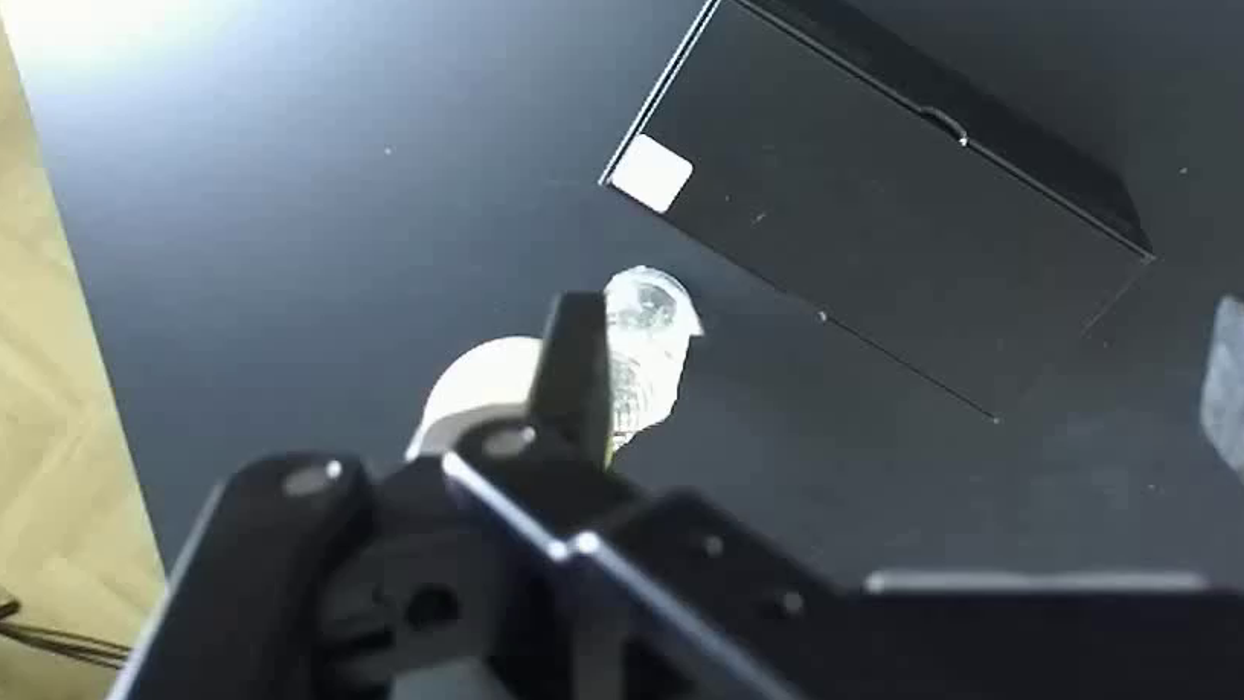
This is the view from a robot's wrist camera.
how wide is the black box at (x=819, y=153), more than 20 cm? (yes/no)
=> no
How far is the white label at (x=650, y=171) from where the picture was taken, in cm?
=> Estimated at 45.8 cm.
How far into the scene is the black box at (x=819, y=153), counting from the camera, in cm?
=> About 44.2 cm from the camera.
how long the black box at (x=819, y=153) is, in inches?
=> Looks like 7.8 in.
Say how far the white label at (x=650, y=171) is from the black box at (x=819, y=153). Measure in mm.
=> Looks like 70 mm.
